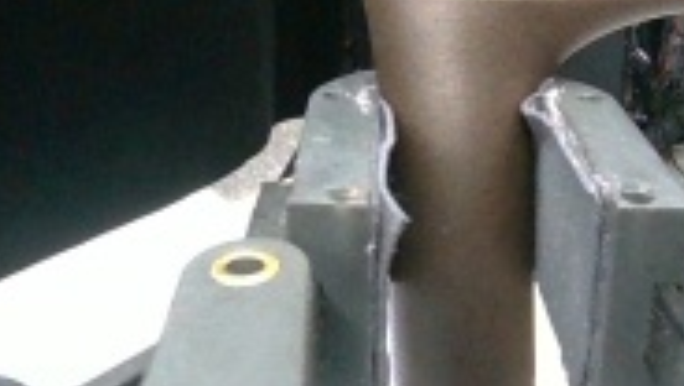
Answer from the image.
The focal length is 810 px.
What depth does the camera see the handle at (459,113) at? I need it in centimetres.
About 9.6 cm
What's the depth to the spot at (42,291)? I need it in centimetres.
About 45.2 cm
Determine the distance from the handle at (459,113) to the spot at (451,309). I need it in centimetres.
About 2.6 cm
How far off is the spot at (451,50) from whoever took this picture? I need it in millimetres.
About 93 mm
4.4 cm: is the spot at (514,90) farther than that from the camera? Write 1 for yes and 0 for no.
1
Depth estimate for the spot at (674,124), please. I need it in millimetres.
About 1684 mm
